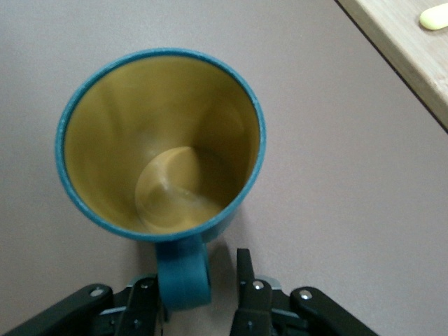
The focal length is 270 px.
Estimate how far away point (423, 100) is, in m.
0.232
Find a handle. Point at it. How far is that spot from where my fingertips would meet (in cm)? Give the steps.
Where the fingertips would meet: pixel (209, 273), depth ≈ 16.4 cm
Handle: pixel (183, 260), depth ≈ 10.5 cm
Forward = object depth - fingertip depth = 10.5 - 16.4 = -5.9 cm
Right of the fingertips ≈ -0.6 cm
Down from the fingertips ≈ -2.7 cm
Total distance = sqrt(forward^2 + right^2 + down^2) = sqrt((-5.9)^2 + (-0.6)^2 + (-2.7)^2) = 6.5 cm
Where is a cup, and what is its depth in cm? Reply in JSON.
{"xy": [161, 136], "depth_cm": 18.0}
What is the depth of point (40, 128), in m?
0.210
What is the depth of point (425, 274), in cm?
18.5
